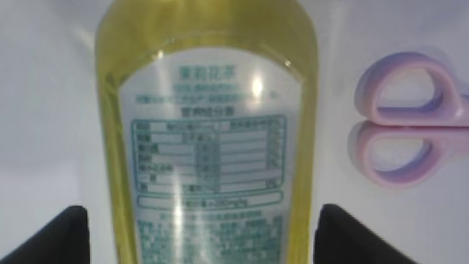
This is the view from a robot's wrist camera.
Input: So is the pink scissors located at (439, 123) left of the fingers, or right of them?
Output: Right, that's it.
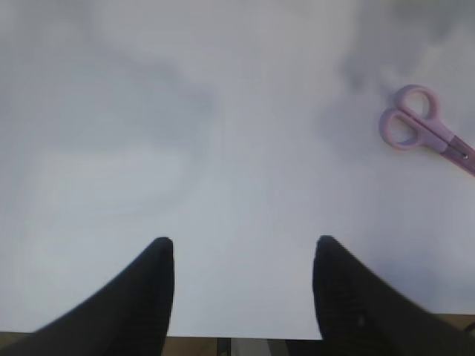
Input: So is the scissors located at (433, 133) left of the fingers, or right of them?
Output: Right, that's it.
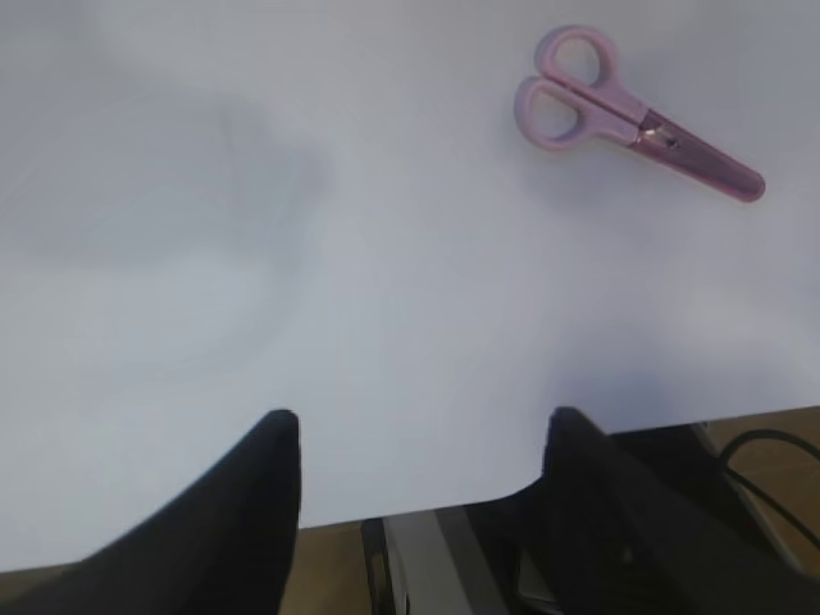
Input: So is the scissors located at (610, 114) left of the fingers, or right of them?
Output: Right, that's it.
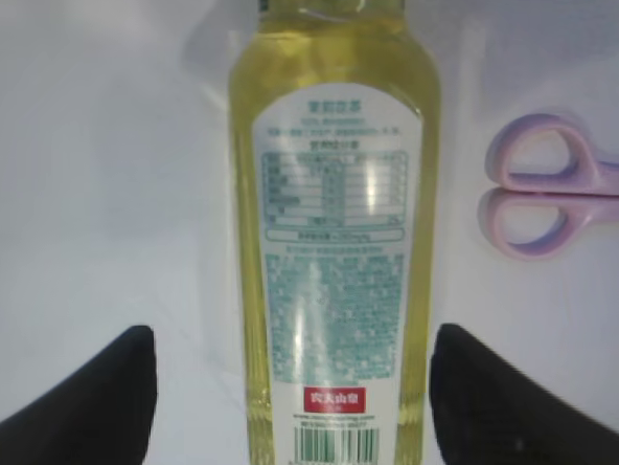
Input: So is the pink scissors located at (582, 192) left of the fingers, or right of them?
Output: Right, that's it.
